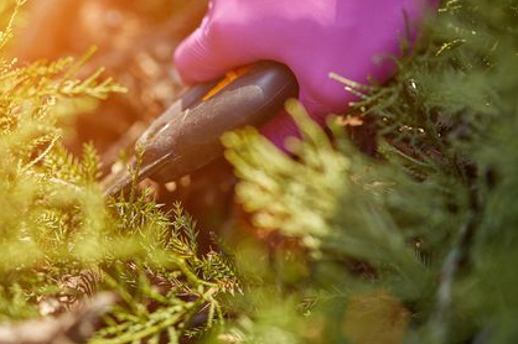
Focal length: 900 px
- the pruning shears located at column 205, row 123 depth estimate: 38.7 cm
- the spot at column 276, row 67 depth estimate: 38.4 cm
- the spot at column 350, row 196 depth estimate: 29.8 cm
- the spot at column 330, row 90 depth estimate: 37.1 cm
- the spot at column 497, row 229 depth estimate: 28.1 cm
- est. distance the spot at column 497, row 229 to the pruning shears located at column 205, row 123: 14.3 cm
